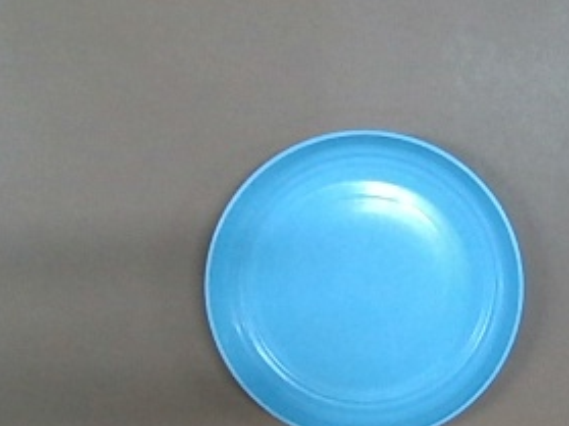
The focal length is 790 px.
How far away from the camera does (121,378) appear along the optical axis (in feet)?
1.77

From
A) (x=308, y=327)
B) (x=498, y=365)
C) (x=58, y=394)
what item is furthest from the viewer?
(x=58, y=394)

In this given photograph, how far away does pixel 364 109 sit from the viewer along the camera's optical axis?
50.3cm

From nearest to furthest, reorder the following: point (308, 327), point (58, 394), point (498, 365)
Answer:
point (498, 365) → point (308, 327) → point (58, 394)

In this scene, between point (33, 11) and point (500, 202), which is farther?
point (33, 11)

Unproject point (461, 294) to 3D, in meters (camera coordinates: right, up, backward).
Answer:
(0.113, -0.052, -0.492)

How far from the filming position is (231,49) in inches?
20.20

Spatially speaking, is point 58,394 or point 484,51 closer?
point 484,51

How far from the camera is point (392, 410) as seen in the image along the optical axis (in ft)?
1.64

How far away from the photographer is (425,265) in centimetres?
49.6

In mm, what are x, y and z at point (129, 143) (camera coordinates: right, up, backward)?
(-96, 42, -526)

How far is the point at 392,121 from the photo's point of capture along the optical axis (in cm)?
50.1

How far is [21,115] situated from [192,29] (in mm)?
123

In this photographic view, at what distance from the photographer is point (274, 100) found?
1.677 ft

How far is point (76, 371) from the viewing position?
0.54 metres

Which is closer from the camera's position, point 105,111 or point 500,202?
point 500,202

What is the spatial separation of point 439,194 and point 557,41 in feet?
0.39

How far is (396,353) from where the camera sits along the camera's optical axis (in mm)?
502

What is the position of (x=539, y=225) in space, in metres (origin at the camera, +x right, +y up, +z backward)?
(0.163, -0.007, -0.491)

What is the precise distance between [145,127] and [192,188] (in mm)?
48

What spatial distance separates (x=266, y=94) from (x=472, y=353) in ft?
0.69

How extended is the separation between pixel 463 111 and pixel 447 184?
0.158ft
